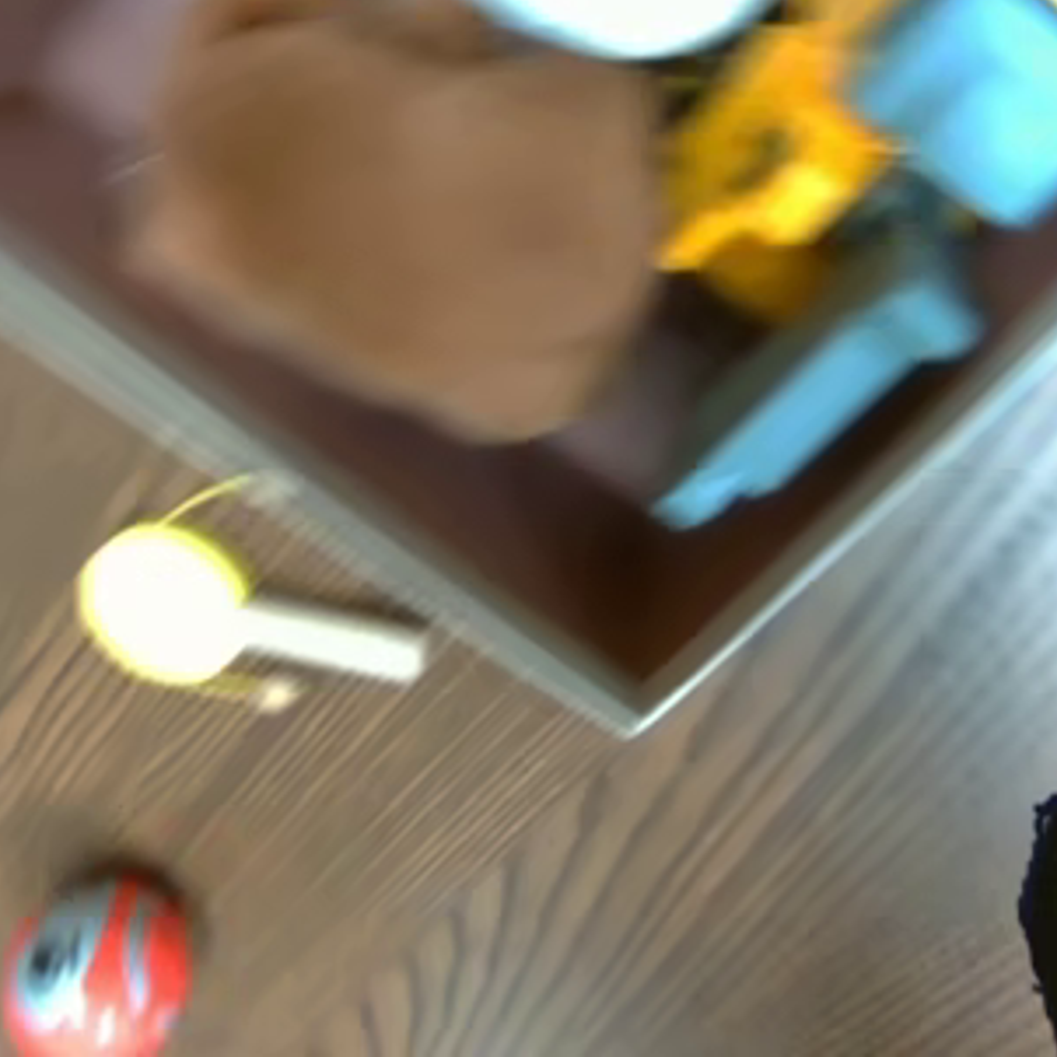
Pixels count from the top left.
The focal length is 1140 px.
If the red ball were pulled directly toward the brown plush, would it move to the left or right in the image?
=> Right
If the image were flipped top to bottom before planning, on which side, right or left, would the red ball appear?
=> Left
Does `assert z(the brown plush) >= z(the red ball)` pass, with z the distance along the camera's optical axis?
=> No
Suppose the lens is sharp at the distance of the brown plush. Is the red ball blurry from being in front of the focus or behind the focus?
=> Behind the focus
